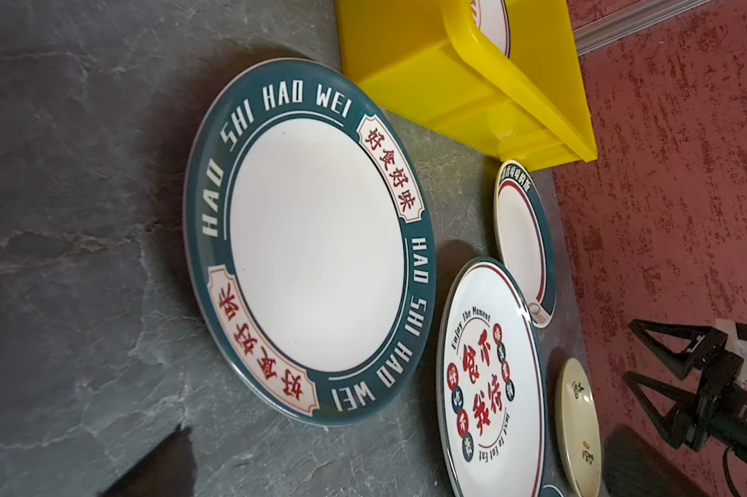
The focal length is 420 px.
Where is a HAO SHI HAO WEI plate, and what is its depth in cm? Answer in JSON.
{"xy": [307, 217], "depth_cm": 22.8}
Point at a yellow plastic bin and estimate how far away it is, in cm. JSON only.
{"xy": [423, 59], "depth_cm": 25.6}
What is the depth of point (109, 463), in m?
0.141
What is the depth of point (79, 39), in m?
0.159
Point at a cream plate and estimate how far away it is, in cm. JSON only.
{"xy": [579, 394], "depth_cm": 56.5}
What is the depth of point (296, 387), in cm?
19.1
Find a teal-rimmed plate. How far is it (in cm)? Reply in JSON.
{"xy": [522, 222], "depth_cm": 51.6}
